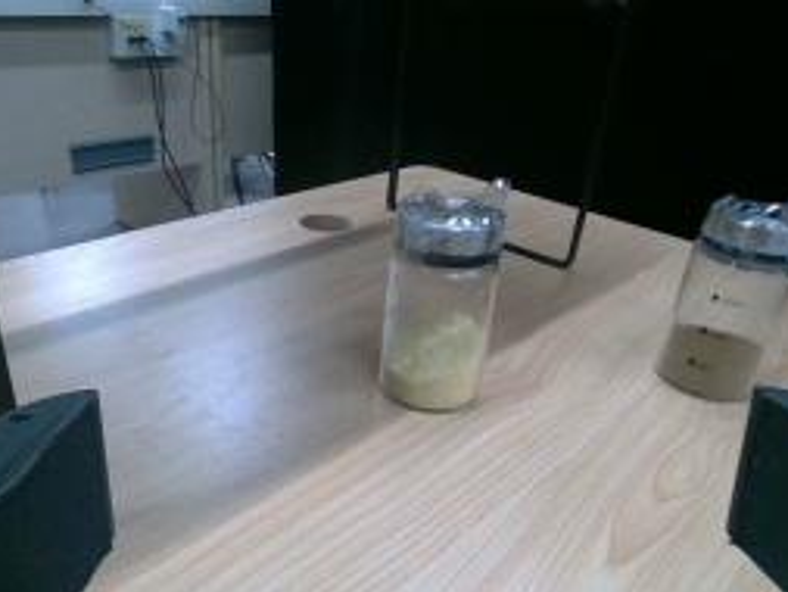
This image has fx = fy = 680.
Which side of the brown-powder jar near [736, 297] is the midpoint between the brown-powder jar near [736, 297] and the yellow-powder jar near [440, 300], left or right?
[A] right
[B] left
B
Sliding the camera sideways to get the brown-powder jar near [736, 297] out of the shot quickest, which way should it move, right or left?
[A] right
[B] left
B
